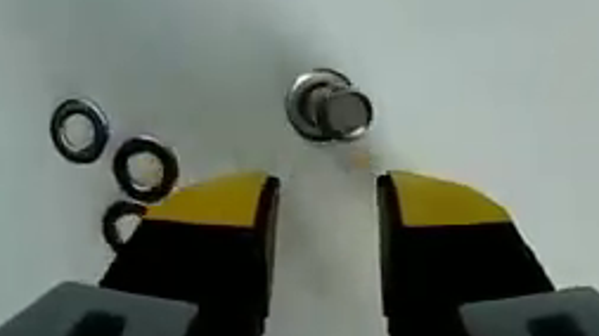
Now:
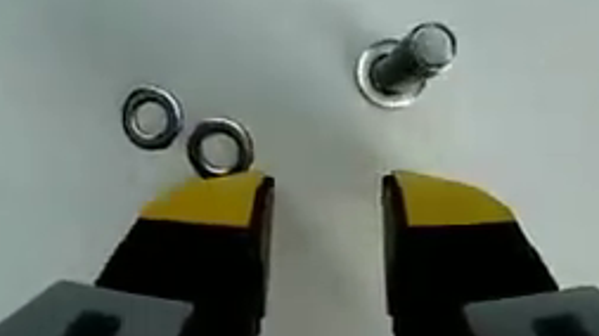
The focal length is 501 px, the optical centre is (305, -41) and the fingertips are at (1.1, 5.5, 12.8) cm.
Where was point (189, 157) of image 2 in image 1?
[115, 173]
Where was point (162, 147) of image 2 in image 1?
[89, 161]
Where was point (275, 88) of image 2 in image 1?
[200, 105]
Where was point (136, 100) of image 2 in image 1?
[64, 111]
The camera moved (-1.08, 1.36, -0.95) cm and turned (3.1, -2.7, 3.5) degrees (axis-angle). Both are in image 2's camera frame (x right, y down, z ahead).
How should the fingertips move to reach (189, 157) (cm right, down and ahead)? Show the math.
Same point in image 1: (115, 173)
Lens distortion: too large to triangulate
Depth ≈ 13.7 cm
Right of the camera ≈ -3.5 cm
Down from the camera ≈ 5.9 cm
From the fingertips = (right, down, depth) - fingertips = (-3.5, 5.9, 13.7) - (1.1, 5.5, 12.8) = (-4.6, 0.4, 0.9) cm
Would the fingertips close on that exact spot? maybe
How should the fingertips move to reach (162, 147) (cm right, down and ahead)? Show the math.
Same point in image 1: (89, 161)
Lens distortion: too large to triangulate
Depth ≈ 13.8 cm
Right of the camera ≈ -4.3 cm
Down from the camera ≈ 5.7 cm
From the fingertips = (right, down, depth) - fingertips = (-4.3, 5.7, 13.8) - (1.1, 5.5, 12.8) = (-5.4, 0.2, 1.0) cm
Would the fingertips close on that exact spot? no
